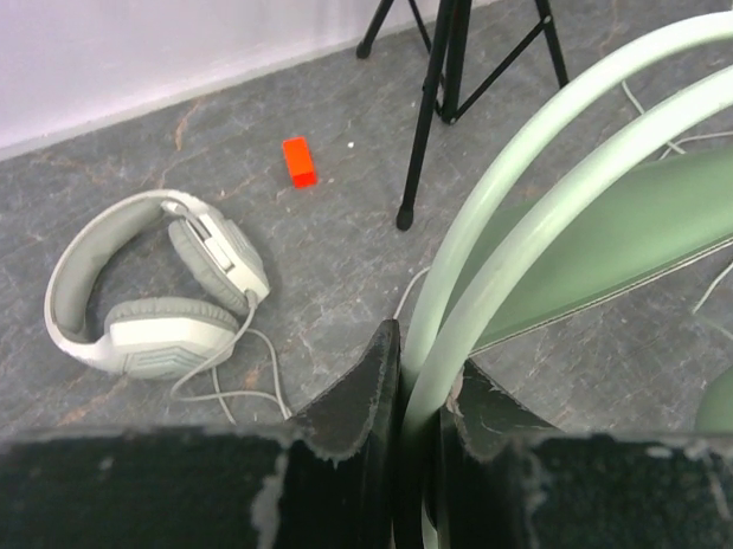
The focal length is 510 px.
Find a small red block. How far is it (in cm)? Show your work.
Position in the image: (295, 146)
Edge pixels: (292, 139), (306, 185)
Apparent span = sqrt((306 - 292)^2 + (185 - 139)^2) = 48 px
True span: about 5.6 cm
Depth = focal length * true span / apparent span = 510 * 5.6 / 48 = 59.5 cm
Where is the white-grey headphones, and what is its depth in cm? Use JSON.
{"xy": [169, 333], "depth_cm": 41.7}
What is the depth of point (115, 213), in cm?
51.6
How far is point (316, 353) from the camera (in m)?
0.508
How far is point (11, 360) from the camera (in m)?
0.496
